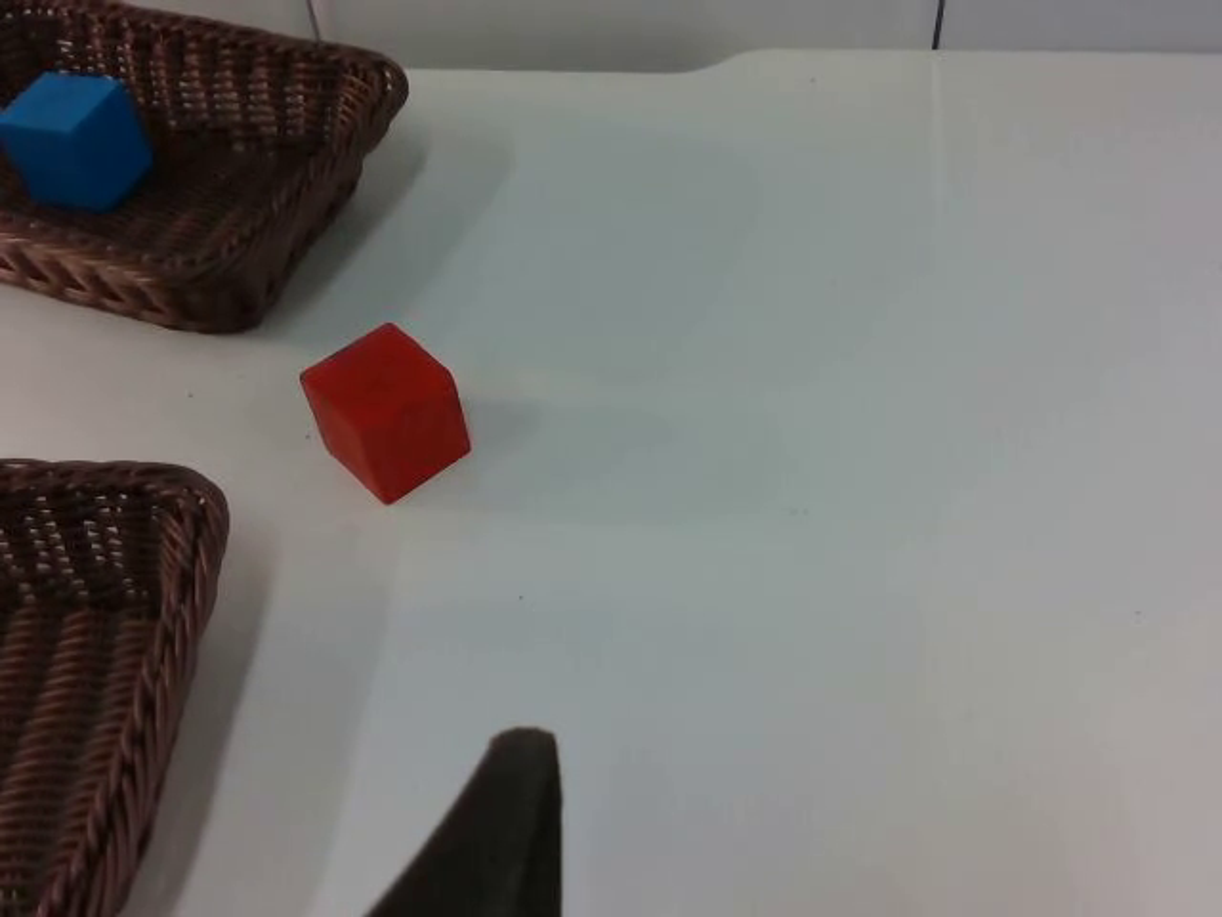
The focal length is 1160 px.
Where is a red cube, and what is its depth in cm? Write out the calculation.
Pixel: (388, 413)
Endpoints: (350, 345), (428, 478)
Size in the image = √((428 - 350)² + (478 - 345)²) = 154 px
Actual size ≈ 6.7 cm
Depth = focal length · actual size / size in the image = 1160 · 6.7 / 154 = 50.5 cm
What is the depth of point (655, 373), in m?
0.552
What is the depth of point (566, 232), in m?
0.628
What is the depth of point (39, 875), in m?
0.393
